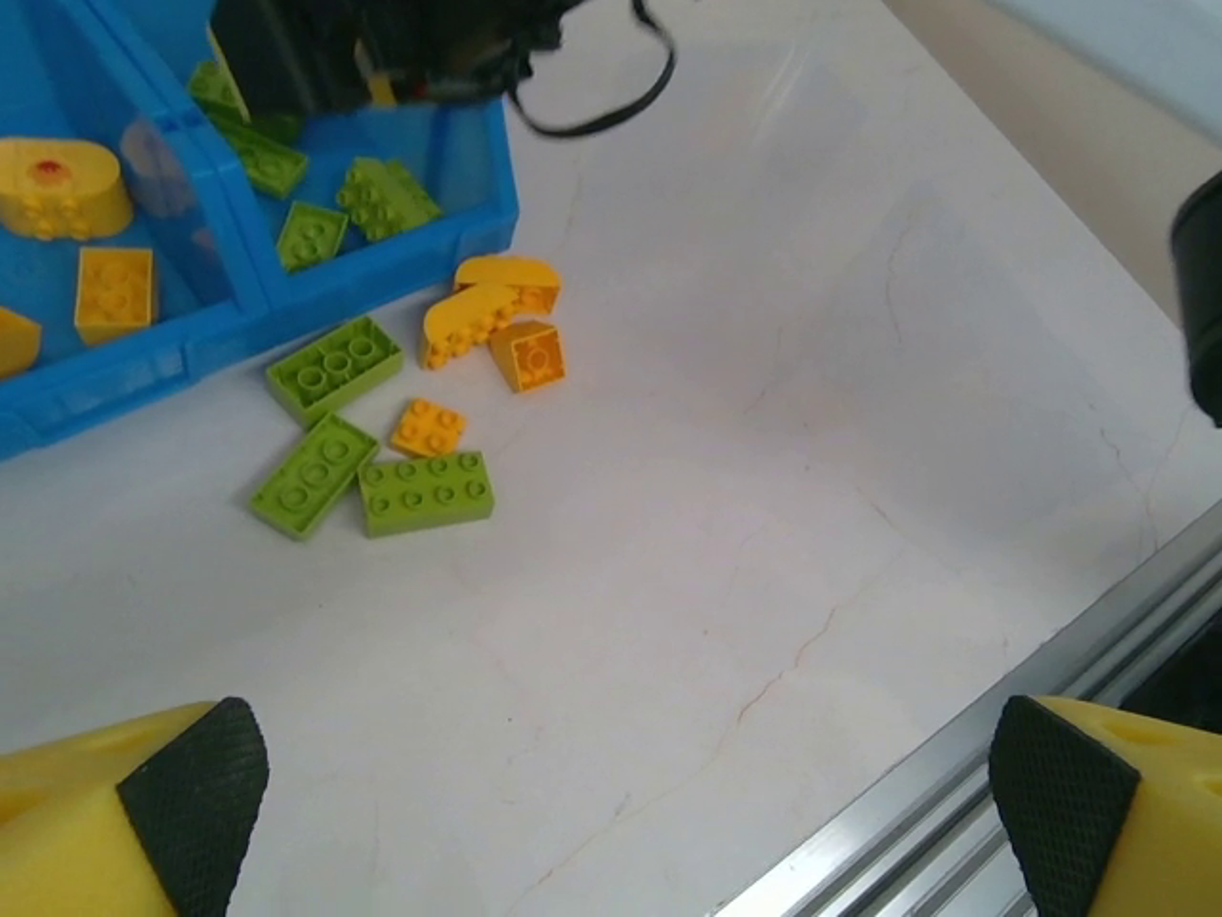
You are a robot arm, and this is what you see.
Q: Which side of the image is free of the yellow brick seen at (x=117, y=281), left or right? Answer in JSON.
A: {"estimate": "right"}
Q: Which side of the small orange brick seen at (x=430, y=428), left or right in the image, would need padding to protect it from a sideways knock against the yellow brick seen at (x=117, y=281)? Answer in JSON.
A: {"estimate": "left"}
